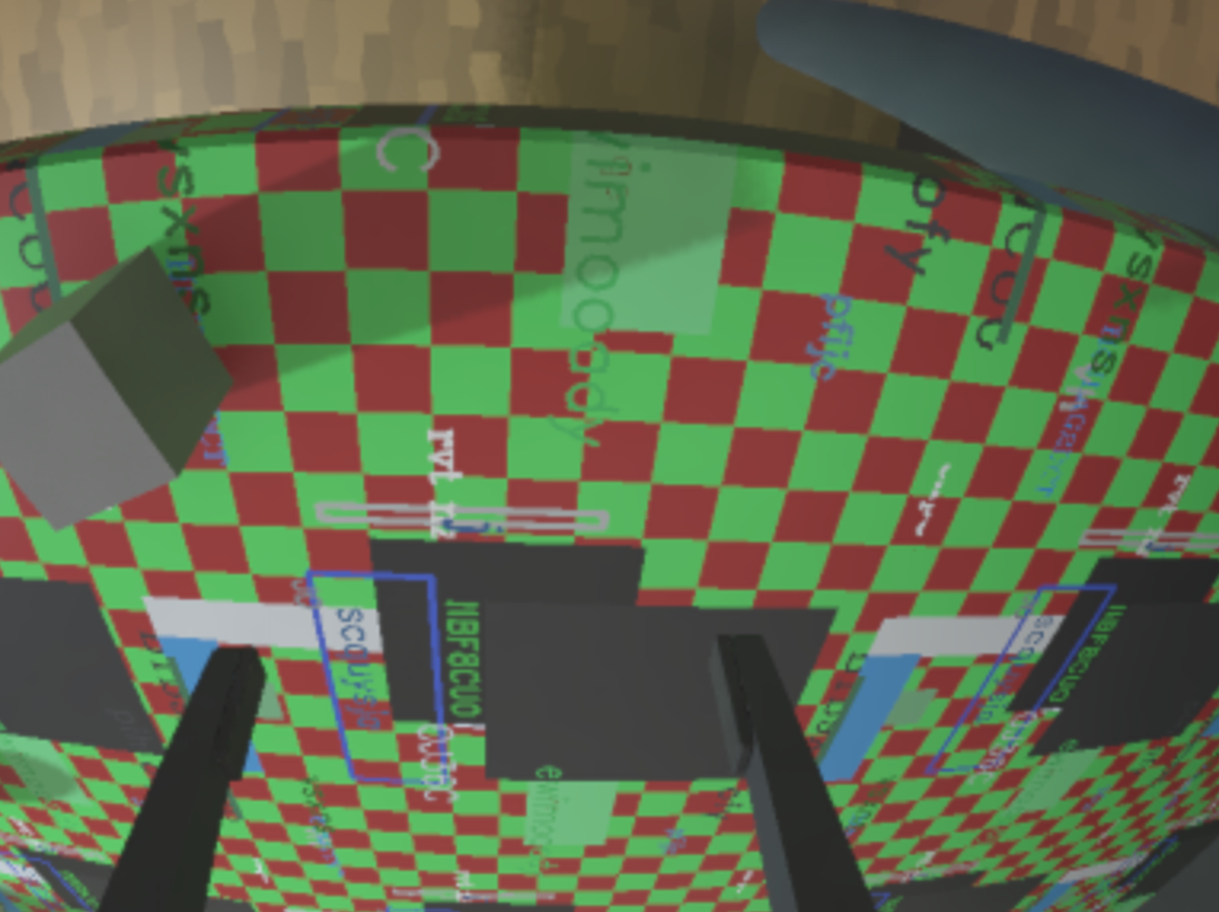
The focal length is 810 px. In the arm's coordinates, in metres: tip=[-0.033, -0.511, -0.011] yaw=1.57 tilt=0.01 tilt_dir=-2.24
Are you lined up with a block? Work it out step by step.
Block: pixel (100, 393)
Spot straight below the gripper: (493, 467)
Gap right in the image ≈ -0.065 m
Gap up in the image ≈ 0.044 m
Image right, in the arm's axes = (cos(yaw), sin(yaw)) = (cos(1.57), sin(1.57)) = (0.001, 1.000)
Image up, in the arm's axes = (-sin(yaw), cos(yaw)) = (-1.000, 0.001)
Move = gap right × image right + gap up × image up = -0.065 × (0.001, 1.000) + 0.044 × (-1.000, 0.001) = (-0.044, -0.065) m
New position = tip + move = (-0.033, -0.511) + (-0.044, -0.065) = (-0.077, -0.576) m
Length of the move = √((-0.044)² + (-0.065)²) = 0.078 m
Lined up (within 0.02 m)? 0.078 ≥ 0.02, so no
